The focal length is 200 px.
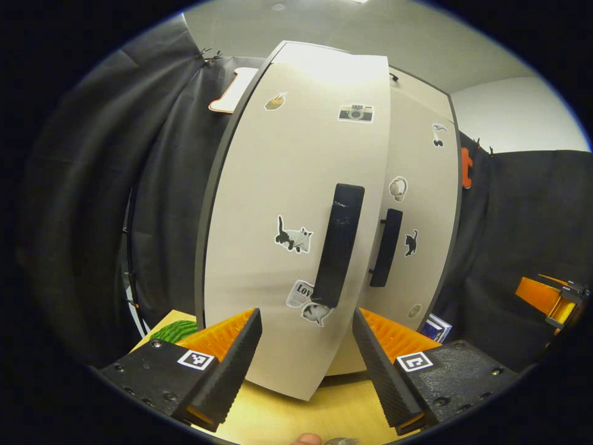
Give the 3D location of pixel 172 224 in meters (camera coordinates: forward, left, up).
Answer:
(0.626, 0.460, -0.008)

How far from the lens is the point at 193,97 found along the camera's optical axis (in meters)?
0.59

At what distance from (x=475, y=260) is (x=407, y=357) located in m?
0.79

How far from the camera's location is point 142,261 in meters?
0.58

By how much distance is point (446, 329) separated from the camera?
317mm

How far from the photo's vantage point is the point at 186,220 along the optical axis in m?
0.64

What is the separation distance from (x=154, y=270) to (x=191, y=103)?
0.77 m

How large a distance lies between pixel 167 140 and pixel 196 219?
377mm

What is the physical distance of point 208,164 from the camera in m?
0.63

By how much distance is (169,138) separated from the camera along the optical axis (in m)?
0.58

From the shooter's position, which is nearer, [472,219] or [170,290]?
[472,219]

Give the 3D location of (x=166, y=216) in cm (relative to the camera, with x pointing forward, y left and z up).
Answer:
(61.6, 48.1, 2.6)

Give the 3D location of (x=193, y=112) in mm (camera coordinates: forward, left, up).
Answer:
(599, 426, 501)

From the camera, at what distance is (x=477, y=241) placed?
1.708 feet

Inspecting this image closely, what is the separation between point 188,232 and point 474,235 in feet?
3.54

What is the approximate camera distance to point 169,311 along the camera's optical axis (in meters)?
0.64

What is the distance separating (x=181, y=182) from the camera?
0.62m

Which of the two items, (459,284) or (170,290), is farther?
(170,290)

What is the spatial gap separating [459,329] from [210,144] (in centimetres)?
123.7

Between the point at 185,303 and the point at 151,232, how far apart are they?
1.142ft
